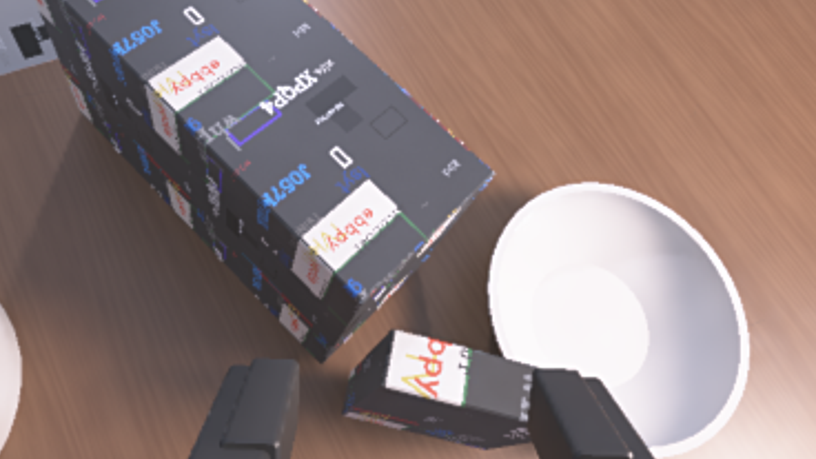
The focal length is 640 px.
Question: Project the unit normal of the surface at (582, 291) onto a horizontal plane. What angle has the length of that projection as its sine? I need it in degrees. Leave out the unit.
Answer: 0

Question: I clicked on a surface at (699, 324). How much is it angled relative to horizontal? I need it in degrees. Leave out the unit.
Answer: 44

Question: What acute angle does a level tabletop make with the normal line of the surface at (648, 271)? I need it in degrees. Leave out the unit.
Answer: 55

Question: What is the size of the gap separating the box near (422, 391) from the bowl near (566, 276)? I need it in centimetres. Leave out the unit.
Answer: 0.5

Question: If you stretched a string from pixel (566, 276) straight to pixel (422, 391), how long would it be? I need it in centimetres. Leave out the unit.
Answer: 14.2

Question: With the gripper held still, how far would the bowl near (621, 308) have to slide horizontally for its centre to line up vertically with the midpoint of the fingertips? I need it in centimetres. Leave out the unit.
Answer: 13.7

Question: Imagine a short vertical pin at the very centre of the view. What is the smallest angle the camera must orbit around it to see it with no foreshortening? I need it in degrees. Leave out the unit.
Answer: 64

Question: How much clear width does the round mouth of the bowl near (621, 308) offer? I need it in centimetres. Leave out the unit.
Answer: 11.2

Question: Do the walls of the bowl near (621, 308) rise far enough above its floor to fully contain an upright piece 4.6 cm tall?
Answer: No.

